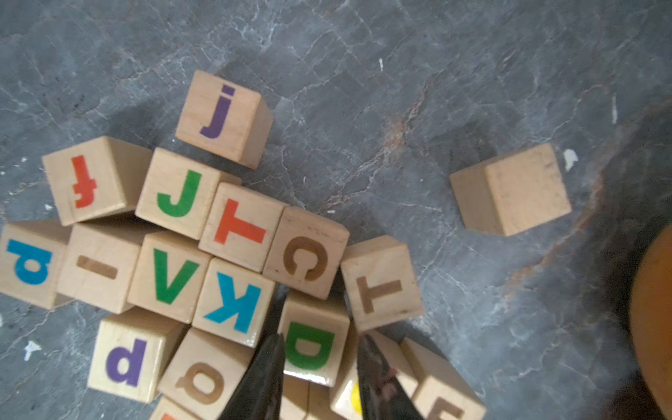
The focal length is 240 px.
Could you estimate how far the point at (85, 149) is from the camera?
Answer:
Looks like 10.0 cm.
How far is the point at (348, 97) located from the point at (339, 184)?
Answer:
Somewhere around 4.4 cm.
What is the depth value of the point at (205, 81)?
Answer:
About 10.0 cm from the camera.
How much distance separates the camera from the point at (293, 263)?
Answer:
About 10.2 cm from the camera.
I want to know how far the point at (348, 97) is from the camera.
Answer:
I'd estimate 12.8 cm.
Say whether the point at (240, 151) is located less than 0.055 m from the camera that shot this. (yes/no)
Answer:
No
